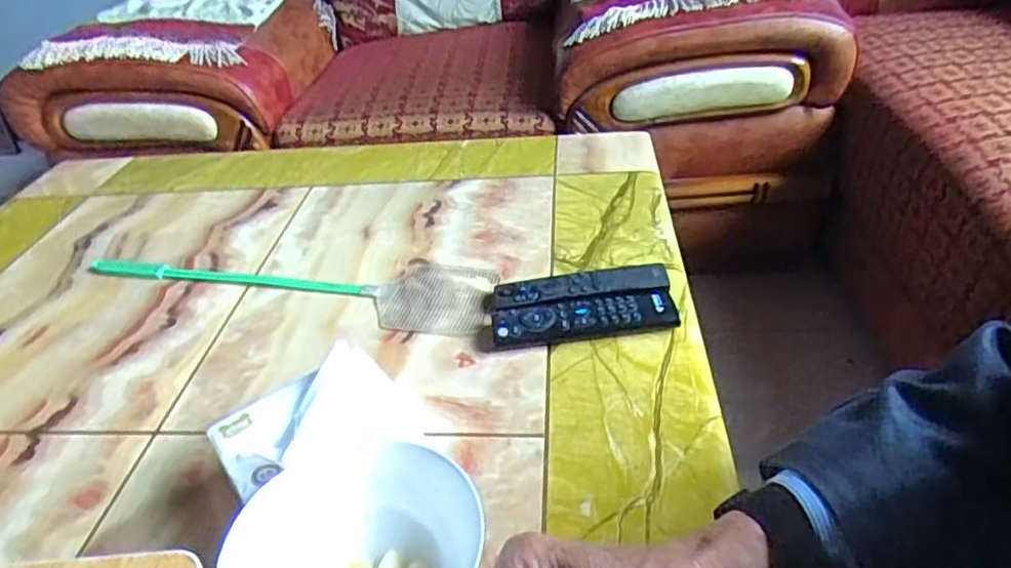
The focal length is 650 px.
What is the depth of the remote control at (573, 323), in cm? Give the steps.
Opposite edges: (492, 331), (675, 306)
Real size across the line of sight ≈ 16.3 cm
Size in pixels = sqrt((675 - 492)^2 + (331 - 306)^2) = 185 px
Distance from the camera = focal length * real size / size in pixels = 650 * 16.3 / 185 = 57.3 cm
